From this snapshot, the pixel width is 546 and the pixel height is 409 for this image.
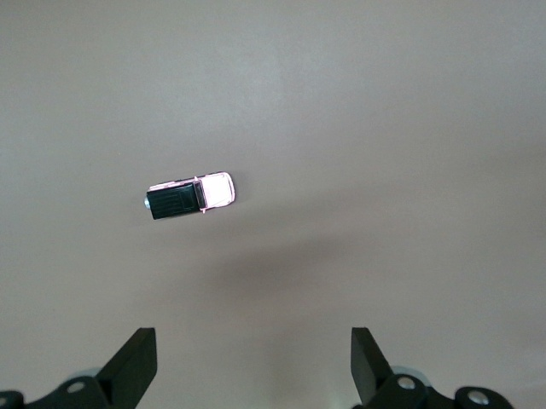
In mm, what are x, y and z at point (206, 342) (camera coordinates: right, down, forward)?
(-121, 235, 578)

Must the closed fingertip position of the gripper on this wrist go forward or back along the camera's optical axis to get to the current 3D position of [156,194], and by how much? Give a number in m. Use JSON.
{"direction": "forward", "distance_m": 0.311}

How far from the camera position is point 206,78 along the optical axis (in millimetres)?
492

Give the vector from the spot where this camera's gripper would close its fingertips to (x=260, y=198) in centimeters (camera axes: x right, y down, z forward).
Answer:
(-1.4, -7.7, 36.7)

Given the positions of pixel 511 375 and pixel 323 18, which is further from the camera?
pixel 511 375

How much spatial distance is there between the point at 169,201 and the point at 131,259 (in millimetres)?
141

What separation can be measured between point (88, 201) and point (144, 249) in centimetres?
11.5

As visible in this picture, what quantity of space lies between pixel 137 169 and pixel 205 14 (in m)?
0.251

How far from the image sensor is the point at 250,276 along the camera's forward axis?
557mm

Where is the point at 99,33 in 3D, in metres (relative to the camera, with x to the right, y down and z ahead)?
(-0.255, -0.253, 0.474)

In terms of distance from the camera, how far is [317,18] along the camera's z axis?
481 mm

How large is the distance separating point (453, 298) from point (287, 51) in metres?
0.501

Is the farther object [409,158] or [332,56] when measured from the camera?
[409,158]

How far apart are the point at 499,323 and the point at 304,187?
1.438ft

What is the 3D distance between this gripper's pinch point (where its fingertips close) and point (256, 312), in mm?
424

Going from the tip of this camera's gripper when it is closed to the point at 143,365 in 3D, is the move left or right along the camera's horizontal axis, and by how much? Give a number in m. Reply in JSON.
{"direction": "left", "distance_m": 0.045}

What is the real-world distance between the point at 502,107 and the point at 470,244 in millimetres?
226

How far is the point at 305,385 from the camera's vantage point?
0.604 m

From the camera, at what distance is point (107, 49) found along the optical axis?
0.478 metres

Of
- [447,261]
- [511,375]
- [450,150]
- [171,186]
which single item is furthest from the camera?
[511,375]

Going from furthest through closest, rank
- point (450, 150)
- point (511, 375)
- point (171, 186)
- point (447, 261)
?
point (511, 375), point (447, 261), point (450, 150), point (171, 186)

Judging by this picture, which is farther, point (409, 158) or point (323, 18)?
point (409, 158)

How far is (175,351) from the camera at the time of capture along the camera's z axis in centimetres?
58.0

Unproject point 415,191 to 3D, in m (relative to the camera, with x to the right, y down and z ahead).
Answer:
(0.229, -0.028, 0.539)

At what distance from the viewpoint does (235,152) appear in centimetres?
51.5

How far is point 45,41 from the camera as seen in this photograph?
473 millimetres

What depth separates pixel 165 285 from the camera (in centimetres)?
55.5
